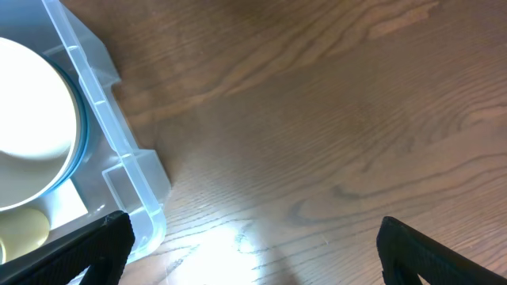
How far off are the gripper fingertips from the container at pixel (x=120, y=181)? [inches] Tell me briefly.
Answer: roughly 12.0 in
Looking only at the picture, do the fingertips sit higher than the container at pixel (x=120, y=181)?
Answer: No.
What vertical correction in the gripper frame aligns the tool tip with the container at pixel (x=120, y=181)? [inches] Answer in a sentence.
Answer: It's 4.8 in down in the gripper's frame.
